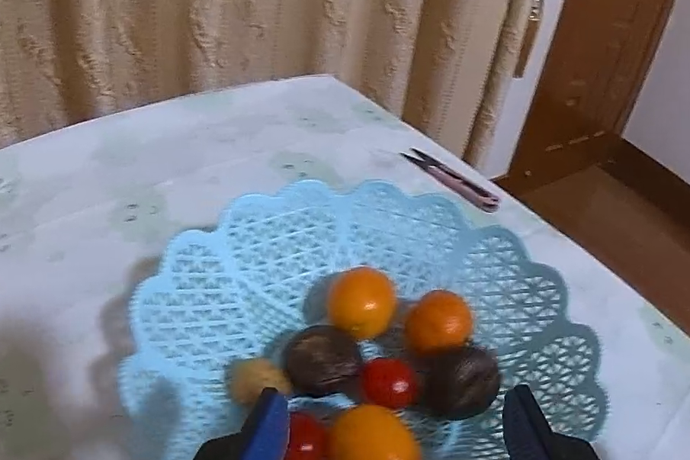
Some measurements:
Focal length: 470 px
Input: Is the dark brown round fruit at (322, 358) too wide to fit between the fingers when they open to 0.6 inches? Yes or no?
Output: Yes
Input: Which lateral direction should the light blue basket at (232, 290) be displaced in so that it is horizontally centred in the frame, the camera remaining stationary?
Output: Right
